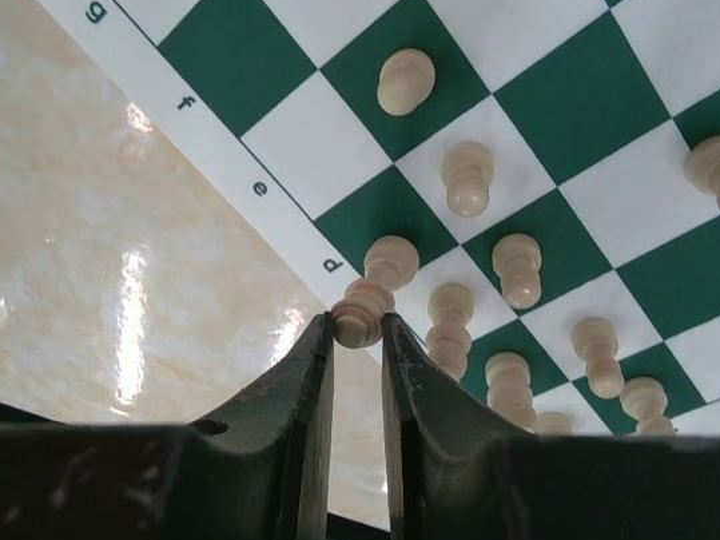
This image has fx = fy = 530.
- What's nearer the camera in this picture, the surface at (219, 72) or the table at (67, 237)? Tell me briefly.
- the surface at (219, 72)
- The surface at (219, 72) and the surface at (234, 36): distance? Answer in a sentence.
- They're about 0.013 m apart.
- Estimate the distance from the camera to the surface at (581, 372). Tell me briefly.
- 0.200 m from the camera.
